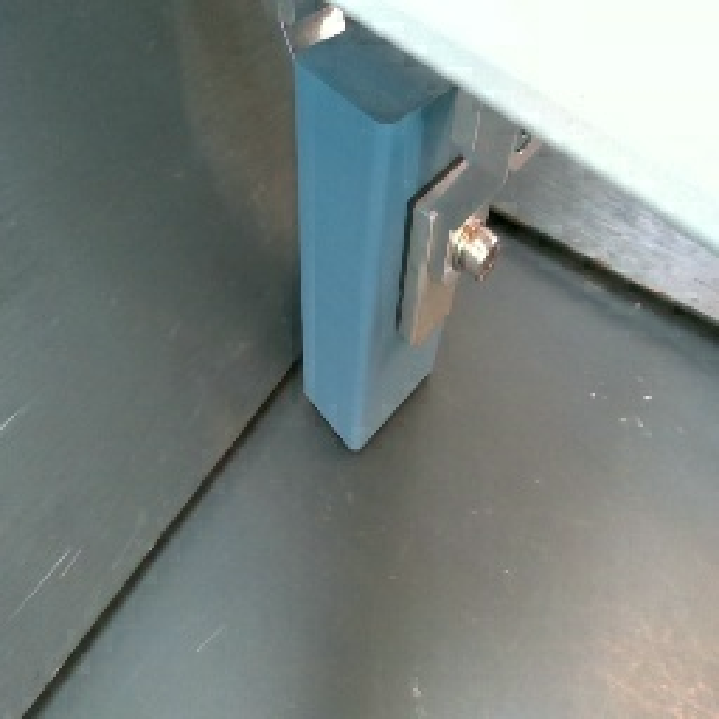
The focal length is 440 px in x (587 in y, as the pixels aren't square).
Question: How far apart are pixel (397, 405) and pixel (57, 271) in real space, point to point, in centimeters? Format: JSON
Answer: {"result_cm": 12.2}

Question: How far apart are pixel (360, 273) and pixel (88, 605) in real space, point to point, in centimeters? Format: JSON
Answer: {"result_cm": 11.2}

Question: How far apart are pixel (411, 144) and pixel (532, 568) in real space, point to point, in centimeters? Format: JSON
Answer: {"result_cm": 11.6}

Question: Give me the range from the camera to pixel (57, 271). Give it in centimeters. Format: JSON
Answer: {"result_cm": 13.1}

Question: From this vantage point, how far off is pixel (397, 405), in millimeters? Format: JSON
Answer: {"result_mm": 178}

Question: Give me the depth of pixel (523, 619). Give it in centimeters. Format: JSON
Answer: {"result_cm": 14.6}

